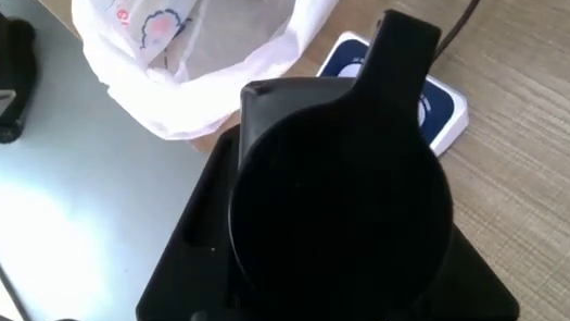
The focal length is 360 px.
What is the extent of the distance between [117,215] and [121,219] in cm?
2.5

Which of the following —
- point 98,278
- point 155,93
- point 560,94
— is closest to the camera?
point 560,94

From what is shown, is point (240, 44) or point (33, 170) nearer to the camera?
point (240, 44)

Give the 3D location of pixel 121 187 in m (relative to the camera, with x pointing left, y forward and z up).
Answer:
(0.687, 1.456, -0.114)

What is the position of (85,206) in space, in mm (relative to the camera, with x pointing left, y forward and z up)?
(906, 1566, -207)

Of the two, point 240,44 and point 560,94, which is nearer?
point 560,94

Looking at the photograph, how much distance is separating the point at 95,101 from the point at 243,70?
1487 mm

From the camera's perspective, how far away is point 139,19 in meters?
0.385

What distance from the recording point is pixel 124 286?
4.768 feet

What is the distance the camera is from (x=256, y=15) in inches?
14.28

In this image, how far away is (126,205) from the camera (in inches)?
56.64

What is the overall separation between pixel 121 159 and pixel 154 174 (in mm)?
206

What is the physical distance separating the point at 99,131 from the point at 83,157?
168mm

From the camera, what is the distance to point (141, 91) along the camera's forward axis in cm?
31.1

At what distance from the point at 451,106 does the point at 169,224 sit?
127.6 cm

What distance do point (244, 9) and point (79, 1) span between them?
0.158 metres

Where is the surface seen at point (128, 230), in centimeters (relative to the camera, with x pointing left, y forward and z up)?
(64.5, 143.6, -28.7)

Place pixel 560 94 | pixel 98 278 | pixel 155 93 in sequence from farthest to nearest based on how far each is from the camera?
1. pixel 98 278
2. pixel 155 93
3. pixel 560 94

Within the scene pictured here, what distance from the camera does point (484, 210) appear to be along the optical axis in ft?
0.773

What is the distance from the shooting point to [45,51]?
5.629ft

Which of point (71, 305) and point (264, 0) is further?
point (71, 305)

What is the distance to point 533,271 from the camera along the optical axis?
0.223 meters

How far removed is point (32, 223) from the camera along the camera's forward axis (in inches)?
69.29
